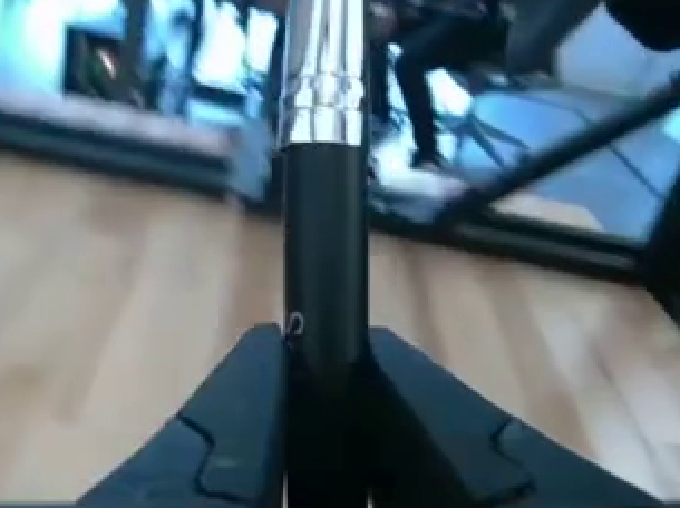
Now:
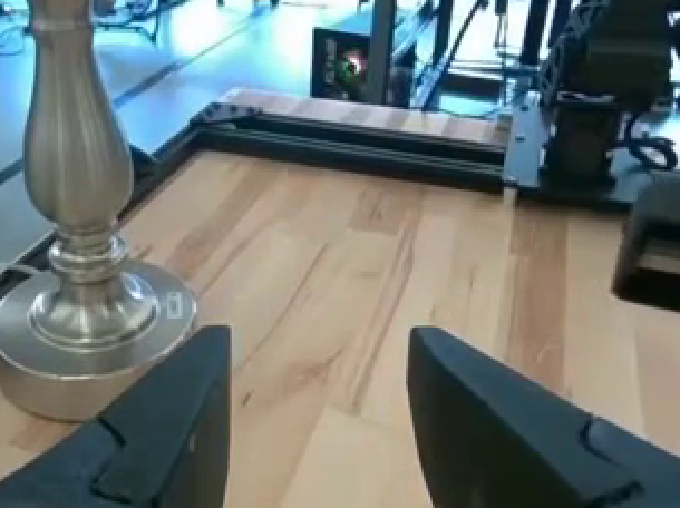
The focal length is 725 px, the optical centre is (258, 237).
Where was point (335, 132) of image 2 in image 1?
[69, 132]
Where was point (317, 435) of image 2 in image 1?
[26, 440]
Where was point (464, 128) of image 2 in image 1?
[196, 136]
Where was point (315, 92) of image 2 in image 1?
[67, 85]
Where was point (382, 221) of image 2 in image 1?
[112, 224]
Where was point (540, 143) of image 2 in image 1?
[265, 156]
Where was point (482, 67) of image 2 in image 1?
[229, 79]
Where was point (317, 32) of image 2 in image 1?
[69, 27]
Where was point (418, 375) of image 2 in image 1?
on the gripper
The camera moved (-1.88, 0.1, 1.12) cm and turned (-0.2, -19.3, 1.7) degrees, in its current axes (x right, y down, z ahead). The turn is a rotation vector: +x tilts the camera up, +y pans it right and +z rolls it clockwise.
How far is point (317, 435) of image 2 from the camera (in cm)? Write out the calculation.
Same point in image 1: (26, 440)
Lens distortion: small
Corrected for the turn = (26, 440) rotated by (0.2, 19.3, -1.7) degrees = (283, 431)
Disparity in x = 283 - 317 = -34 px
Pixels from centre = 283 - 258 = 25 px
Depth = (focal length * move right - pixels from centre * move ahead) / disparity = (725 * (-1.88) - 25 * 1.12) / (-34) = (-1363 - 28) / (-34) = -1391 / (-34) = 40.9 cm
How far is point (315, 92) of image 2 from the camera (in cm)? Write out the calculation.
Same point in image 1: (67, 85)
Lens distortion: small
Corrected for the turn = (67, 85) rotated by (0.2, 19.3, -1.7) degrees = (311, 89)
Disparity in x = 311 - 315 = -4 px, too small to triangulate
Estimated depth ~ 265.3 cm
